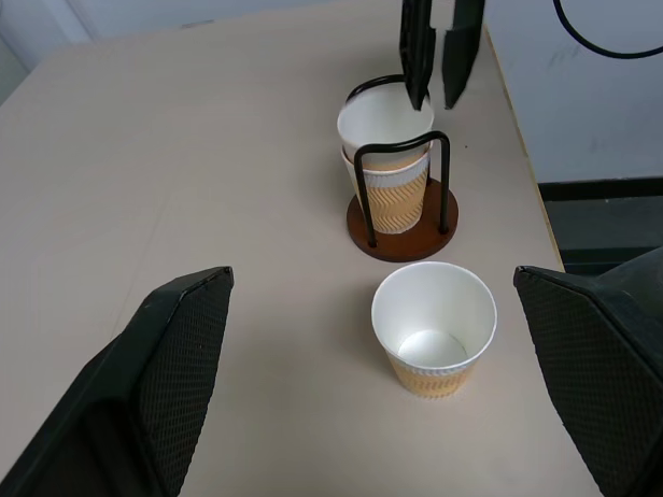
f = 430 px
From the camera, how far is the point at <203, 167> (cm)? 49.0 cm.
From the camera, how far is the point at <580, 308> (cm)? 7.7 cm.
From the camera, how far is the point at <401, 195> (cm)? 32.8 cm.
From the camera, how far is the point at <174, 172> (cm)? 49.5 cm.
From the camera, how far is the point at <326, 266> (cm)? 37.7 cm.
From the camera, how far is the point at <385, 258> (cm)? 36.6 cm.
